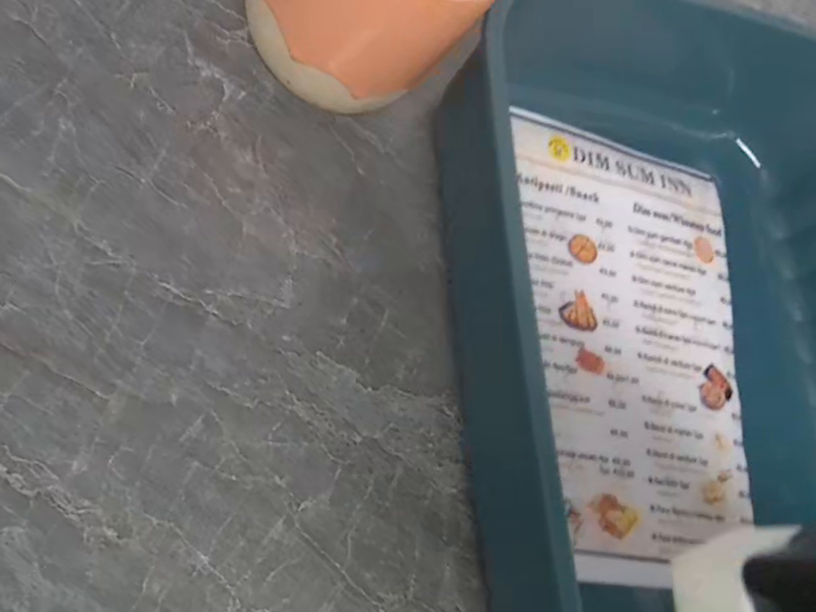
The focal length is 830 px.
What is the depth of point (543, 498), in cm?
28.7
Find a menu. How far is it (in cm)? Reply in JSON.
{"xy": [626, 240], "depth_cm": 41.0}
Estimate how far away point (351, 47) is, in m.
0.32
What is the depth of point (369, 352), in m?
0.35
